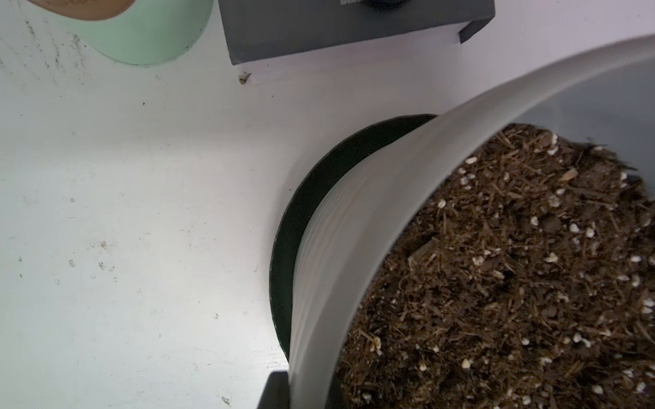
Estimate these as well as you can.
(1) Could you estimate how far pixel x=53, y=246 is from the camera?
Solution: 0.217 meters.
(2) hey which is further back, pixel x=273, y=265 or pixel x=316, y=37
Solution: Pixel x=273, y=265.
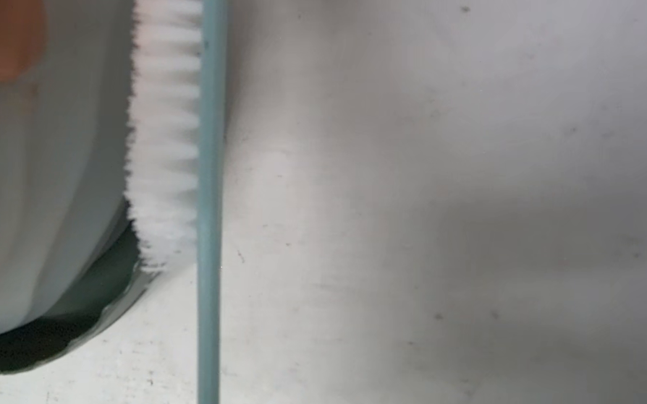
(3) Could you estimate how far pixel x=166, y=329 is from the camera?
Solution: 0.169 meters.
